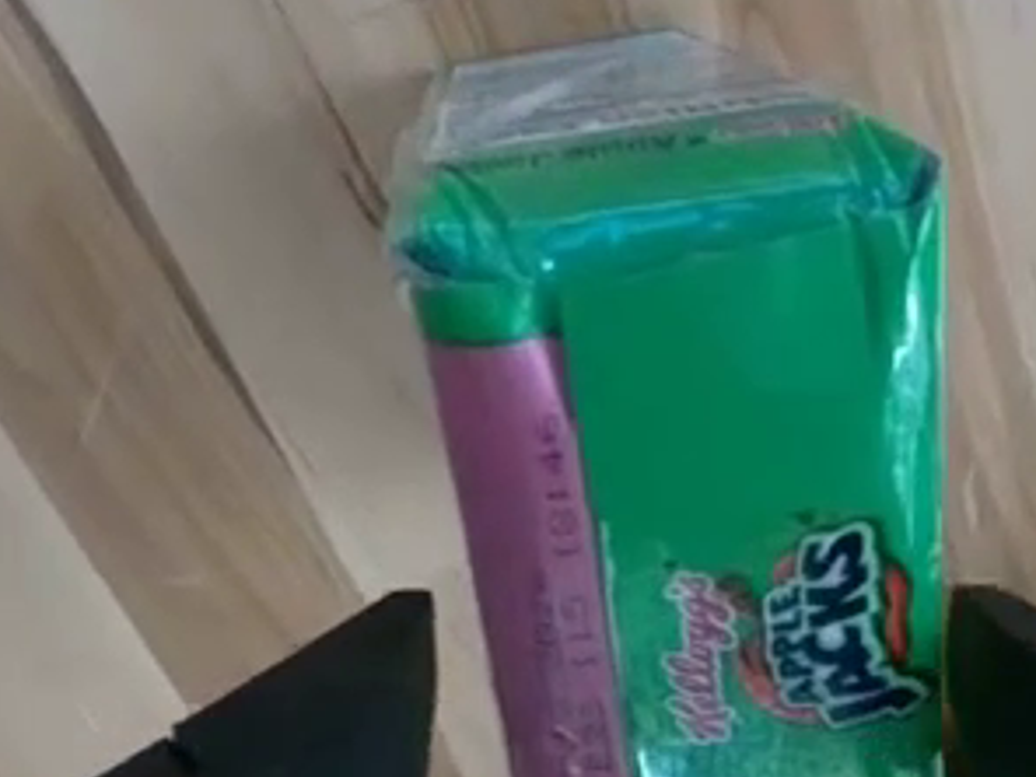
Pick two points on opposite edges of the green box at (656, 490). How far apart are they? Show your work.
Physical size ≈ 3.8 cm
Opposite edges: (463, 527), (941, 437)
Size in pixels = √((941 - 463)² + (527 - 437)²) = 486 px
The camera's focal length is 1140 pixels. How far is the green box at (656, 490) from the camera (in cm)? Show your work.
Depth = focal length × physical size / size in pixels = 1140 × 3.8 / 486 = 8.9 cm
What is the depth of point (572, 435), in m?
0.086
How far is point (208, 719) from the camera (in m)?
0.078
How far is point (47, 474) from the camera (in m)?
0.213
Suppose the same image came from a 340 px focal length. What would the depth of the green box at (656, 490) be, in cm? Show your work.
Depth = focal length × physical size / size in pixels = 340 × 3.8 / 486 = 2.7 cm
